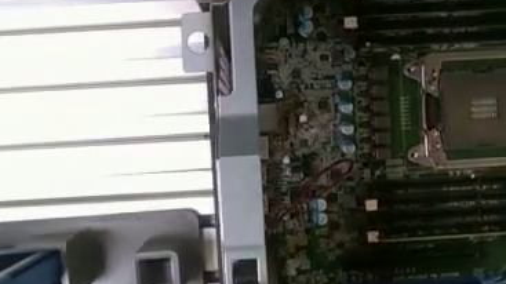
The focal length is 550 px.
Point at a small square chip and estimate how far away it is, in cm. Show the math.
Pixel: (483, 101)
Endpoints: (485, 66), (485, 149)
Apparent size = 149 − 66 = 83 px
Real size ≈ 5.4 cm
Distance from the camera = focal length × real size / apparent size = 550 × 5.4 / 83 = 35.8 cm
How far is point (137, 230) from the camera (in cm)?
37.7
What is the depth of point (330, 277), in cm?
36.0
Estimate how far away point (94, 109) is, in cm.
37.6
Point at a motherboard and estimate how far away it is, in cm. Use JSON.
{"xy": [477, 137], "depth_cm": 35.6}
